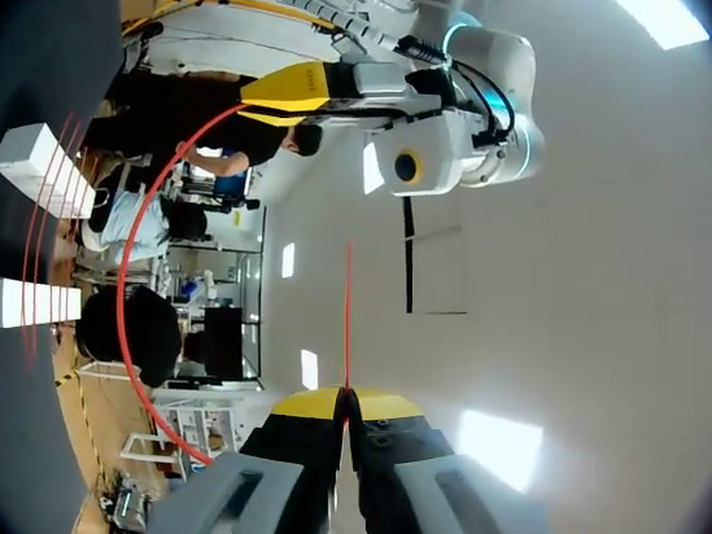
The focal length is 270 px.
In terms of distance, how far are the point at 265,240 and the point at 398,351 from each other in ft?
15.459

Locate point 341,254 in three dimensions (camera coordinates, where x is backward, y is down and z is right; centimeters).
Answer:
(-315.2, -14.2, -16.4)

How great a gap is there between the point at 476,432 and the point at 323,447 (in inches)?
70.60

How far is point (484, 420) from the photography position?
1.334 m

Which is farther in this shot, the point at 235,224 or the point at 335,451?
the point at 235,224

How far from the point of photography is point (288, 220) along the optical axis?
16.646 ft

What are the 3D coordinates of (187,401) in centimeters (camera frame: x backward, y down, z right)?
(-357.2, 227.4, -283.3)

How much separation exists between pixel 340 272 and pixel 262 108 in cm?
303.3

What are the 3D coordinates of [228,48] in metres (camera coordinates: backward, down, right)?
(-1.704, -2.017, -1.145)

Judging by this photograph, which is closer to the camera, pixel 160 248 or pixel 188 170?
pixel 160 248

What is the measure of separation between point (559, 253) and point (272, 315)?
17.231 ft

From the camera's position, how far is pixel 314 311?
3.683 m

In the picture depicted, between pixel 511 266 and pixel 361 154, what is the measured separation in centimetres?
219.8

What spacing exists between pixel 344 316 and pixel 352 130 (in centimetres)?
233.3

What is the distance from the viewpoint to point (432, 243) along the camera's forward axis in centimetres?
197.0

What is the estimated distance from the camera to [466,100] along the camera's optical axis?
0.723 ft

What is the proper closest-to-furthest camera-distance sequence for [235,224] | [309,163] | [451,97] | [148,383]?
[451,97]
[148,383]
[309,163]
[235,224]

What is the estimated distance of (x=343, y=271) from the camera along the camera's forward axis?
3.094 meters

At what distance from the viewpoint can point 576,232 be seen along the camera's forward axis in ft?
3.439

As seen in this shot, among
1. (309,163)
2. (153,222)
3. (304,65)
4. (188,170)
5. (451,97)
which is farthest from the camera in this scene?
(309,163)

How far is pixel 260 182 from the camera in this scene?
4.709 m

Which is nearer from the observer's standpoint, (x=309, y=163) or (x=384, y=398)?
(x=384, y=398)

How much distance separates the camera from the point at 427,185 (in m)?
0.196
